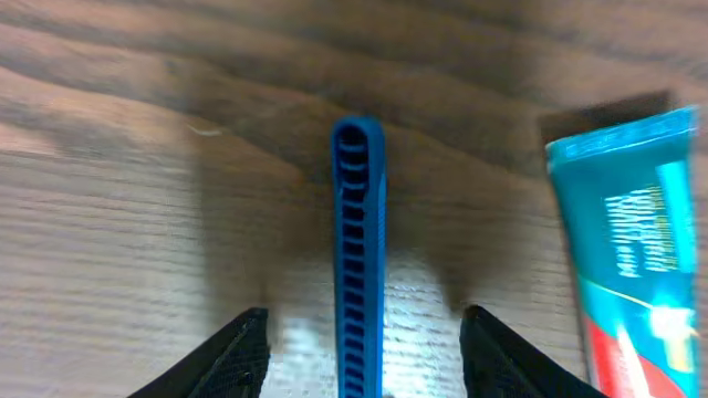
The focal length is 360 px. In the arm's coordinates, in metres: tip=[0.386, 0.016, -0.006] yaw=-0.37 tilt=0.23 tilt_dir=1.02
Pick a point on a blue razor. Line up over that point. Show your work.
Blue razor: at (358, 243)
Going straight down, the gripper lands at: (353, 326)
Gap right in the image ≈ 0.001 m
Gap up in the image ≈ 0.022 m
Image right, in the arm's axes = (cos(yaw), sin(yaw)) = (cos(-0.37), sin(-0.37)) = (0.932, -0.362)
Image up, in the arm's axes = (-sin(yaw), cos(yaw)) = (0.362, 0.932)
Move = gap right * image right + gap up * image up = 0.001 * (0.932, -0.362) + 0.022 * (0.362, 0.932) = (0.009, 0.020) m
Goal = tip + move = (0.386, 0.016) + (0.009, 0.020) = (0.395, 0.036) m
Distance to move = sqrt(0.009^2 + 0.020^2) = 0.022 m
Lined up before the move (within 0.02 m)? 0.022 >= 0.02, so no
